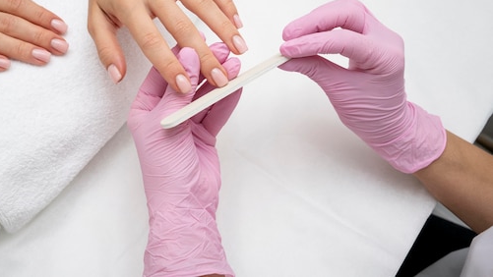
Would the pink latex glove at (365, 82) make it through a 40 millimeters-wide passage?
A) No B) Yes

A

